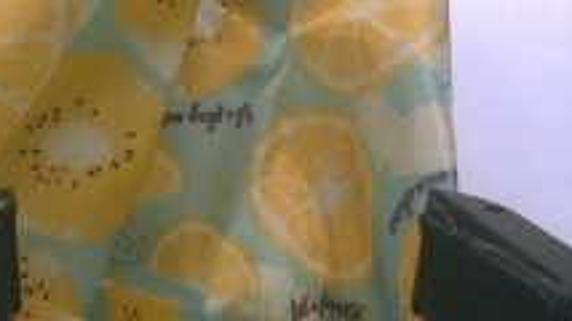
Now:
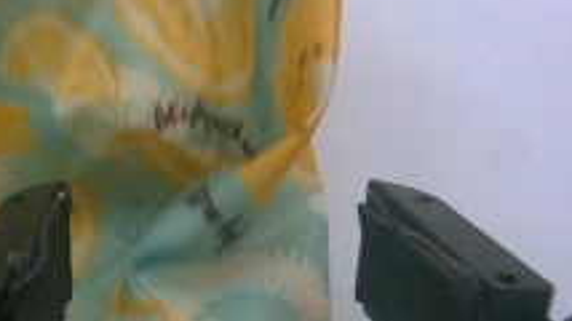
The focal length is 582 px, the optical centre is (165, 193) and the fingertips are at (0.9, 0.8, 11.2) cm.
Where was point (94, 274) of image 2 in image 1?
out of view
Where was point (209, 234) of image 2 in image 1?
out of view
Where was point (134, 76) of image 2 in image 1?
[272, 274]
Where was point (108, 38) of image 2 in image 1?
[247, 240]
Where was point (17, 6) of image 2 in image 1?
[169, 212]
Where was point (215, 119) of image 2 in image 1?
[337, 304]
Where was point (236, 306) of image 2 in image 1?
out of view
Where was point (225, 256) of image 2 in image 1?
out of view
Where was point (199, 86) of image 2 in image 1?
[322, 275]
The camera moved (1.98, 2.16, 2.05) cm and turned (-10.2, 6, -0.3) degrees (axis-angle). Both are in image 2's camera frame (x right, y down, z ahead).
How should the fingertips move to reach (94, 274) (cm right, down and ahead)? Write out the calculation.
Same point in image 1: out of view, so can't triangulate
Depth by eye ≈ 14.1 cm
Right of the camera = (x − centre x) × depth / focal length = (94 − 165) × 14.1 / 582 = -1.7 cm
Down from the camera = (y − centre y) × depth / focal length = (274 − 193) × 14.1 / 582 = 2.0 cm
From the fingertips = (right, down, depth) − fingertips = (-1.7, 2.0, 14.1) − (0.9, 0.8, 11.2) = (-2.6, 1.2, 2.9) cm
Would closing now pinch that exact spot? no
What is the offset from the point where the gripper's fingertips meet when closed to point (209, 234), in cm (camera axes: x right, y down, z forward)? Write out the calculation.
Same point in image 1: out of view, so can't triangulate
Depth by eye ≈ 12.5 cm
Right of the camera = (x − centre x) × depth / focal length = (209 − 165) × 12.5 / 582 = 0.9 cm
Down from the camera = (y − centre y) × depth / focal length = (234 − 193) × 12.5 / 582 = 0.9 cm
From the fingertips = (right, down, depth) − fingertips = (0.9, 0.9, 12.5) − (0.9, 0.8, 11.2) = (0.0, 0.1, 1.3) cm
Would closing now pinch that exact spot? maybe
